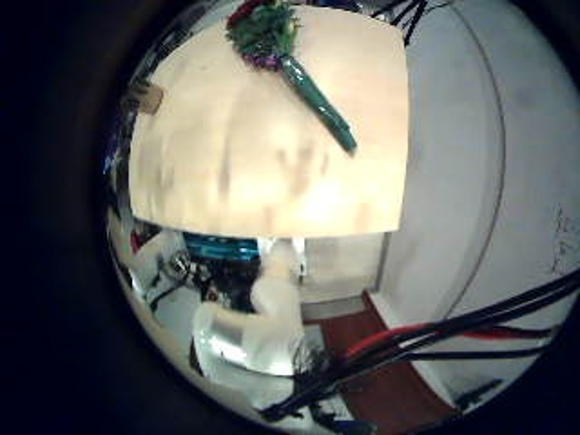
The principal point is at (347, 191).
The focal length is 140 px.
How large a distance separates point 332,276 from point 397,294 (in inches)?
25.99

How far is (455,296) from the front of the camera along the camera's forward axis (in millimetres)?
466

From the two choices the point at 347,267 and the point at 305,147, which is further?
the point at 347,267

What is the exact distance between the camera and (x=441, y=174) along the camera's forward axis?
24.93 inches

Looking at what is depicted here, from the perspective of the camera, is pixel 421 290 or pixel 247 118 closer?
pixel 247 118

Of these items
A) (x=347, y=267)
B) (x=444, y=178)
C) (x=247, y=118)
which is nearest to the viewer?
(x=247, y=118)

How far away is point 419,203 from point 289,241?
0.78 metres

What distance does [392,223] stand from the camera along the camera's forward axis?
0.41 meters

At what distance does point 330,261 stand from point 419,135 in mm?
1288

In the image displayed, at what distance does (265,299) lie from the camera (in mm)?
161

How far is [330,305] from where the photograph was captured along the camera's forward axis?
1.24m

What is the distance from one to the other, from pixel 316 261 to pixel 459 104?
153.1cm

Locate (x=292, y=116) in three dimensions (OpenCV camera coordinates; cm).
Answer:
(-13.2, -17.5, 28.0)

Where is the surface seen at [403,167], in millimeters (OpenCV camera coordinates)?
(162, -72, 389)

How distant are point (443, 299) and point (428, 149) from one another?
88.5 cm

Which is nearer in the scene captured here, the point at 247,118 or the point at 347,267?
the point at 247,118

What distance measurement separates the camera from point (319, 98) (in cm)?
25.4

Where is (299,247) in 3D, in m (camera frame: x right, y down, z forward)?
(-0.147, 0.167, 0.376)

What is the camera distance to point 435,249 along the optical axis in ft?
2.17

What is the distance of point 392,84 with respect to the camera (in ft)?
1.09

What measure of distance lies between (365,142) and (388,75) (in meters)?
0.24

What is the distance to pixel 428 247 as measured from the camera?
2.357 feet

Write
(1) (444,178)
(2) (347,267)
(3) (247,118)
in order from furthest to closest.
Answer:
(2) (347,267), (1) (444,178), (3) (247,118)
